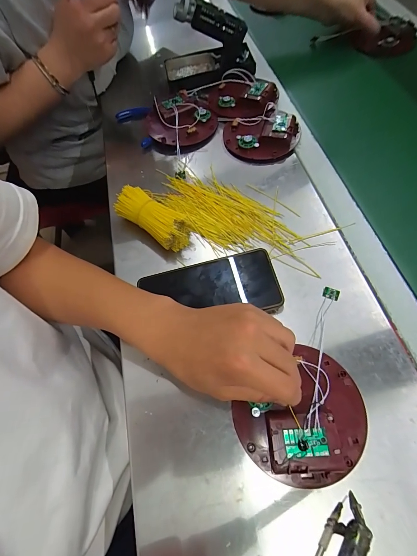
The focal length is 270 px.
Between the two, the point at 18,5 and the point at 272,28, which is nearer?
the point at 18,5

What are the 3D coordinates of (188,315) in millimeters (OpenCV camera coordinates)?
(-19, 35, 256)

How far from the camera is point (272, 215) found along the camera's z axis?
1.210 feet

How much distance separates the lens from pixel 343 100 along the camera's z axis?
2.115 feet

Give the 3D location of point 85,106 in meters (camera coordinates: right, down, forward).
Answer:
(-0.249, -0.348, 0.556)

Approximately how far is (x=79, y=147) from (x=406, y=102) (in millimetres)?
757

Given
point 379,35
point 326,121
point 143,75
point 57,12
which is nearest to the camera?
point 57,12

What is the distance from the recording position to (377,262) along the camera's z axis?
1.065 feet

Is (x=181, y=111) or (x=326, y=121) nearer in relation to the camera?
(x=181, y=111)

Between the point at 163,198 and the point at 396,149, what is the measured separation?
707mm

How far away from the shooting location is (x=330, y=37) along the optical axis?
1.752 feet

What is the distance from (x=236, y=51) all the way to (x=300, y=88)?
21.9 centimetres

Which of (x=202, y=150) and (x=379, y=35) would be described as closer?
(x=202, y=150)

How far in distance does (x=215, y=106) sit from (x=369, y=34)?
1.060 feet

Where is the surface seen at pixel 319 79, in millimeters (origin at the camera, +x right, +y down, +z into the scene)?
(249, -447, 616)

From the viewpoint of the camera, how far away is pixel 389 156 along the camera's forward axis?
29.96 inches

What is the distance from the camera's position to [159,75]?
57.0 centimetres

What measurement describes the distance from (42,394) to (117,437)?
0.149 metres

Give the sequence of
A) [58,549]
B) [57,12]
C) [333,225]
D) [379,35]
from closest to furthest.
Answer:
[58,549] → [333,225] → [57,12] → [379,35]

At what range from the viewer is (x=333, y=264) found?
329 mm

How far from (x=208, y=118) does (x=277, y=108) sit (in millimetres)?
115

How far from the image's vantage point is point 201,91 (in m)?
0.506

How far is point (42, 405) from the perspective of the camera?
21.8cm
